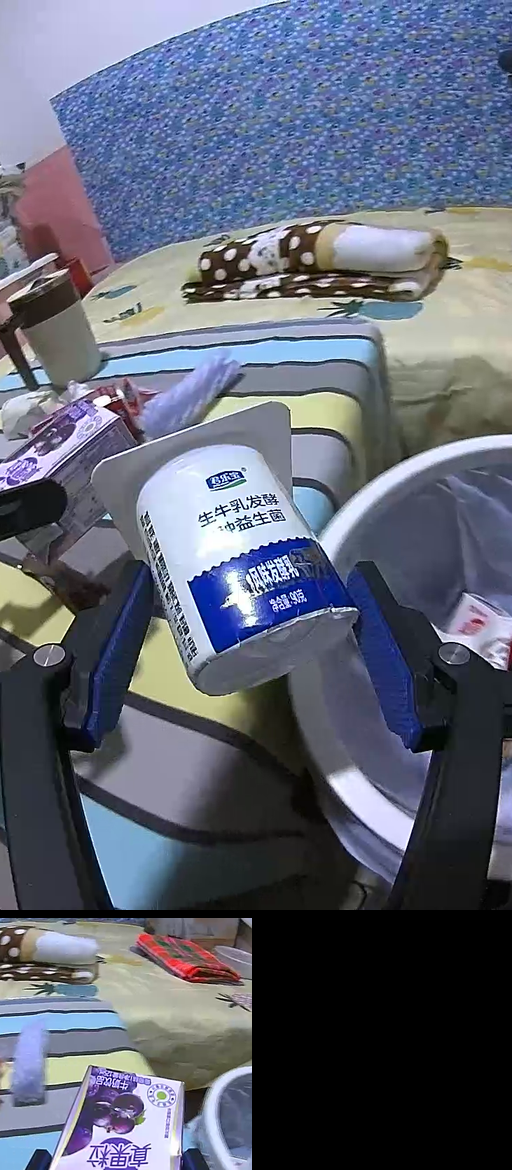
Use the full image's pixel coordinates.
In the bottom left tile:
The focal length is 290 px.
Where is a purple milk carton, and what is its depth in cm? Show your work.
Location: (117, 1147)
Endpoints: (59, 1139), (180, 1162)
Apparent size = √((180 − 59)² + (1162 − 1139)²) = 123 px
Physical size ≈ 5.0 cm
Distance = focal length × physical size / apparent size = 290 × 5.0 / 123 = 11.8 cm
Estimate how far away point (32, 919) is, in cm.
119.3
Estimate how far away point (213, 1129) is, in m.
0.251
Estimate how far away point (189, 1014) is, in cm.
63.5
